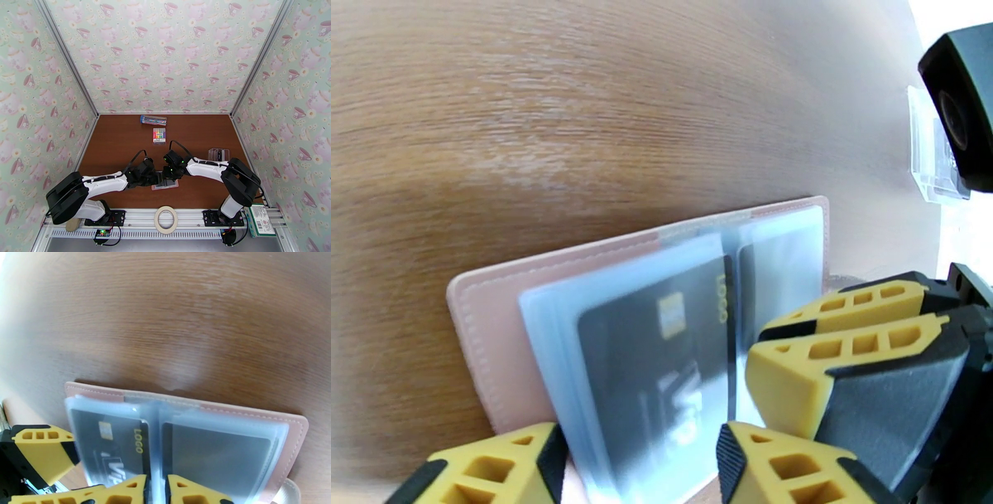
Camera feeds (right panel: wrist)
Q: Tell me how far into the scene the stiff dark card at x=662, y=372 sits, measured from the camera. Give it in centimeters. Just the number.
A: 10.0
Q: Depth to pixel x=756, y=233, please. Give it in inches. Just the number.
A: 4.8
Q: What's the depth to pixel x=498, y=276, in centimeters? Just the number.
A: 8.0
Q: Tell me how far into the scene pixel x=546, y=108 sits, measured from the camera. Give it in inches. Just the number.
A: 3.2
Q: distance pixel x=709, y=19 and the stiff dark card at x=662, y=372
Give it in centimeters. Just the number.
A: 12.3
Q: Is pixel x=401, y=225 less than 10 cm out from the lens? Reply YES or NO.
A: YES.
